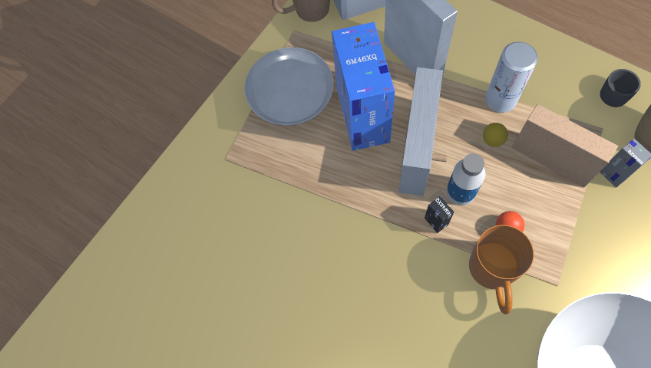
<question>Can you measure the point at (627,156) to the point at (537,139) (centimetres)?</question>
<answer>12.6</answer>
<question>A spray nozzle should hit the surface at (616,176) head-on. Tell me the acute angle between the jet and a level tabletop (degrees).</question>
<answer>0</answer>
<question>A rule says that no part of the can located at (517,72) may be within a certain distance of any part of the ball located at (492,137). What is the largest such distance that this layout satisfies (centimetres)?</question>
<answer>3.2</answer>
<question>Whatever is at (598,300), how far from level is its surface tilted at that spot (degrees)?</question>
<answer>72</answer>
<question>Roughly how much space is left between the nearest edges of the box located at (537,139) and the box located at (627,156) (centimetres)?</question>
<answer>1.0</answer>
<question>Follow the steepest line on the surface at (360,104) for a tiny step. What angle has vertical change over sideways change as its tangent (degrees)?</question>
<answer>90</answer>
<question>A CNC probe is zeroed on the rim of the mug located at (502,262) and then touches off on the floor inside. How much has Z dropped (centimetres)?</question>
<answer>8.1</answer>
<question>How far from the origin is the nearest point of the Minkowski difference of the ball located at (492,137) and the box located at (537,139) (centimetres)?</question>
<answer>1.3</answer>
